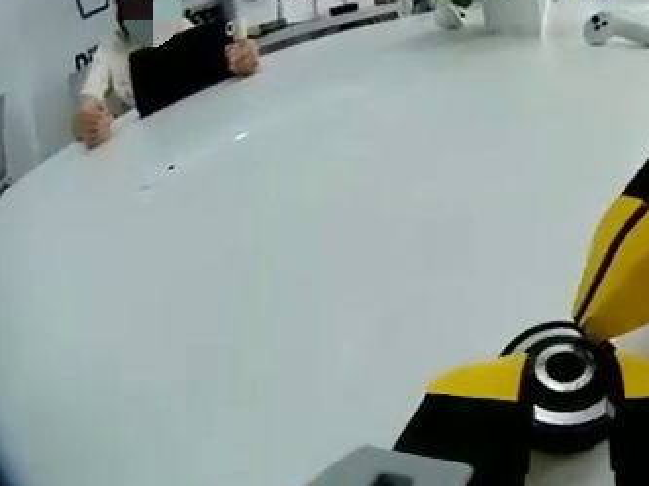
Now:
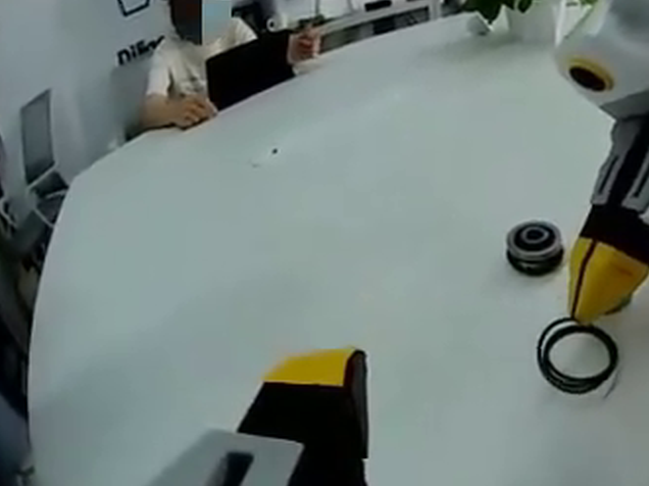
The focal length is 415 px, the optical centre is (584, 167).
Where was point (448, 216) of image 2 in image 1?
[385, 287]
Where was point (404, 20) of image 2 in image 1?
[370, 22]
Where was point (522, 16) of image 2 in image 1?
[501, 2]
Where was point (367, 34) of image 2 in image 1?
[329, 35]
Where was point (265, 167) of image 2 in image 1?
[160, 188]
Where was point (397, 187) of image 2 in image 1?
[309, 226]
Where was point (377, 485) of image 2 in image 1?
out of view
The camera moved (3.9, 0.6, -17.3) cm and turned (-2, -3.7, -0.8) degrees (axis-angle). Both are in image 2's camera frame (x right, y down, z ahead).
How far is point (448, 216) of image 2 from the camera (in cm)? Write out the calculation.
Match in image 1: (385, 287)
Lens distortion: too large to triangulate
Depth by eye ≈ 35.6 cm
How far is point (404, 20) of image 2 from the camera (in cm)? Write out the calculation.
Match in image 1: (370, 22)
Lens distortion: too large to triangulate
Depth by eye ≈ 266.2 cm
